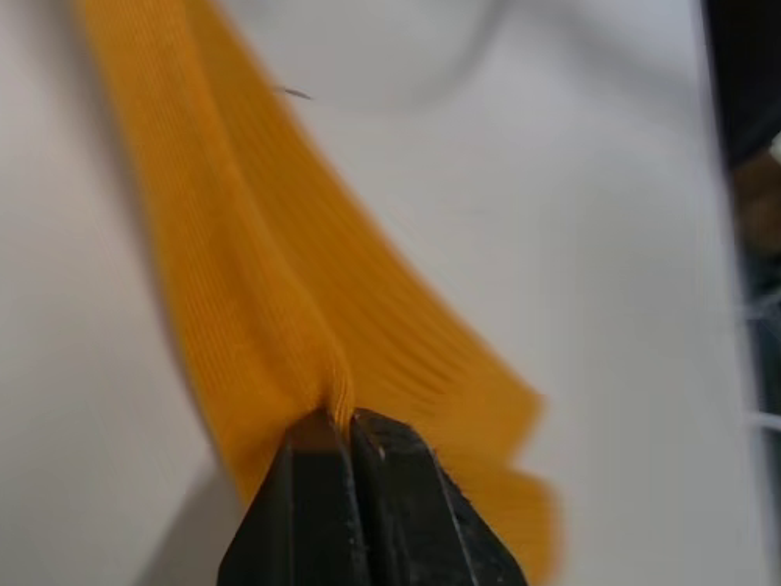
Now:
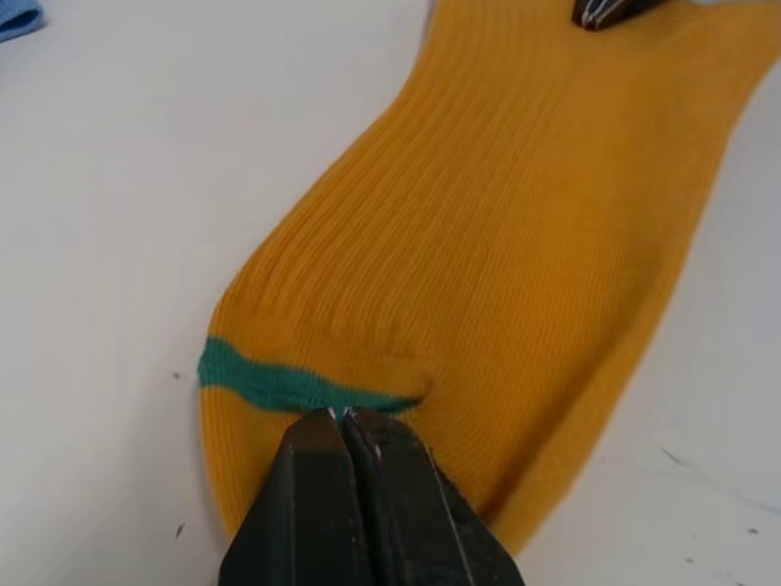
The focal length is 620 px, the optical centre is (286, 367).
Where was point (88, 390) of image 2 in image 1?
out of view
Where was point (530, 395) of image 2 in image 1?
hidden
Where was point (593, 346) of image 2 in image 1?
hidden
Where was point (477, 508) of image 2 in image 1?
on the gripper
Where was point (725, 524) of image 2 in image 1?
out of view
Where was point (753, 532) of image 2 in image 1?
out of view
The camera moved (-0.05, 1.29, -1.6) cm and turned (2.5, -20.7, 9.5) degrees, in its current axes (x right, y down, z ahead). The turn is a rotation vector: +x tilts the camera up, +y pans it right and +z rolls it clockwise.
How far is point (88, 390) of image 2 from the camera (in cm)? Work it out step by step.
In image 1: out of view, so can't triangulate
Estimated depth ≈ 10.8 cm
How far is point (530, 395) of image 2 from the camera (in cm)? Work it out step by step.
In image 1: hidden, so can't triangulate
Estimated depth ≈ 10.1 cm
